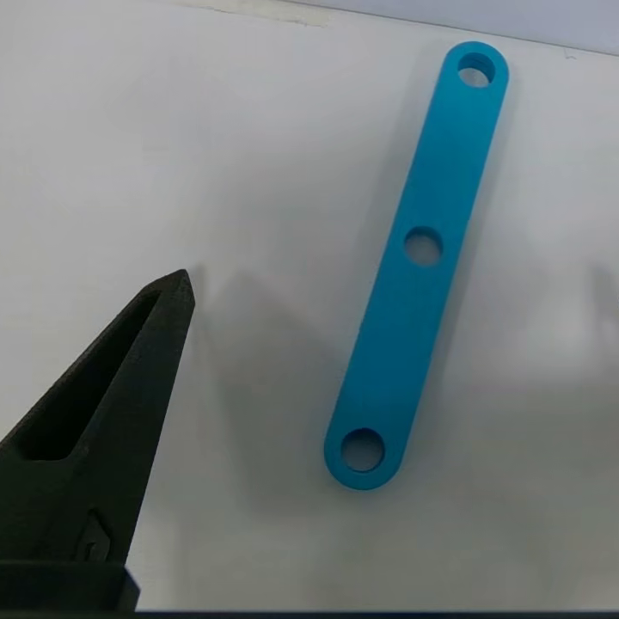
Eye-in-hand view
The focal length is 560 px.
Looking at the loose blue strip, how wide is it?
1.8 cm
